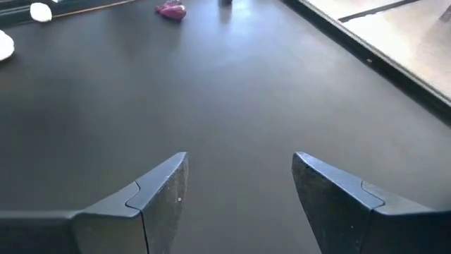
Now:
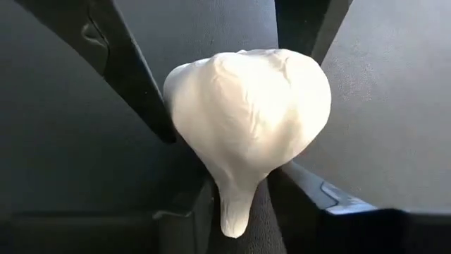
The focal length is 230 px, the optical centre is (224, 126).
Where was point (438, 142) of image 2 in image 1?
[253, 95]
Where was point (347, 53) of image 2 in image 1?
[212, 75]
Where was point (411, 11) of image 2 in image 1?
[244, 46]
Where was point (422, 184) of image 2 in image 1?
[244, 111]
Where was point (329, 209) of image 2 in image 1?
on the gripper
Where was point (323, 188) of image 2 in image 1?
on the gripper
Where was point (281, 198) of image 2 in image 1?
on the gripper
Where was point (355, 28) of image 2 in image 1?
[215, 64]
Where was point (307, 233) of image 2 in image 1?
on the gripper
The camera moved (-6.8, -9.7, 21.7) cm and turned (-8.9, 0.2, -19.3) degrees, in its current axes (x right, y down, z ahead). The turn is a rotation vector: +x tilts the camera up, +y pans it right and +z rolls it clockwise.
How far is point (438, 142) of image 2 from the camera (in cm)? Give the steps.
In image 1: (253, 95)
Lens distortion: small
Corrected for the turn = (253, 95) rotated by (8.9, -0.2, 19.3) degrees = (268, 70)
Parallax in x = 268 - 438 = -170 px
Pixels from centre = 268 - 224 = 44 px
Depth = (focal length * move right - pixels from centre * move ahead) / parallax = (230 * (-6.8) - 44 * 21.7) / (-170) = (-1564 - 954.8) / (-170) = -2518.8 / (-170) = 14.8 cm
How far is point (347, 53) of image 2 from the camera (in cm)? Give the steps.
In image 1: (212, 75)
Lens distortion: small
Corrected for the turn = (212, 75) rotated by (8.9, -0.2, 19.3) degrees = (235, 35)
Parallax in x = 235 - 347 = -112 px
Pixels from centre = 235 - 224 = 11 px
Depth = (focal length * move right - pixels from centre * move ahead) / parallax = (230 * (-6.8) - 11 * 21.7) / (-112) = (-1564 - 238.7) / (-112) = -1802.7 / (-112) = 16.1 cm
